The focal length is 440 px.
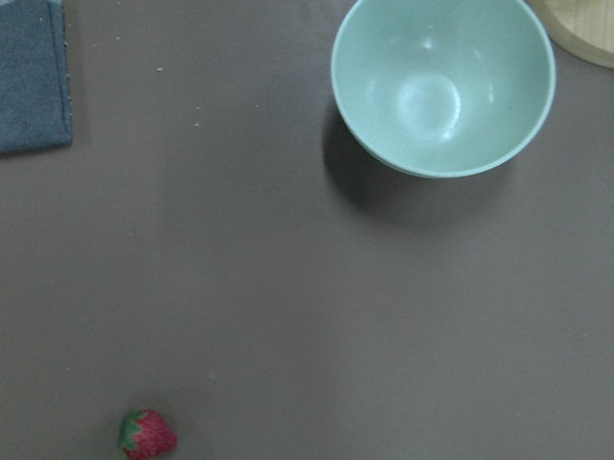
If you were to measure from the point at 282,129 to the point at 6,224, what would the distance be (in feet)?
0.70

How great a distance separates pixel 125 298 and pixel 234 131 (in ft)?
0.47

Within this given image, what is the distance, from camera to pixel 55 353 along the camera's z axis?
1.015ft

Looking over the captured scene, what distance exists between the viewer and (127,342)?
30.9 cm

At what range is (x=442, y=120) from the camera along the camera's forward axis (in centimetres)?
31.4

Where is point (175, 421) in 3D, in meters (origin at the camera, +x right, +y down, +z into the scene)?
(-0.090, 0.131, 0.301)

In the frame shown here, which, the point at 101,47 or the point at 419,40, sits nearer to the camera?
the point at 419,40

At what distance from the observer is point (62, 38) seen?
0.33 metres

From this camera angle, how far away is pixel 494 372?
0.980 ft

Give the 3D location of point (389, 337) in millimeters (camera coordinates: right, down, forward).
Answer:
(55, 75, 303)

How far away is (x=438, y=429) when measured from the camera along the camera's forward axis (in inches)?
11.63

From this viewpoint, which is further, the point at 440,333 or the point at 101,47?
the point at 101,47

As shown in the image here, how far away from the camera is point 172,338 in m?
0.31

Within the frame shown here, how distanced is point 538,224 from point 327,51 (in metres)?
0.20

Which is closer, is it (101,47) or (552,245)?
(552,245)

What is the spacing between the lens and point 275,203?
12.47 inches

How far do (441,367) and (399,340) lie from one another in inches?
1.30

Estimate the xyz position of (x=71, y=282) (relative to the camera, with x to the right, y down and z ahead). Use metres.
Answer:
(-0.168, 0.038, 0.315)

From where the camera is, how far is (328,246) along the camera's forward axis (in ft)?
1.02

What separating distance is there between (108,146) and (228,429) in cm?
21.9

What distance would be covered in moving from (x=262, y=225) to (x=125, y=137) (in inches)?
4.78
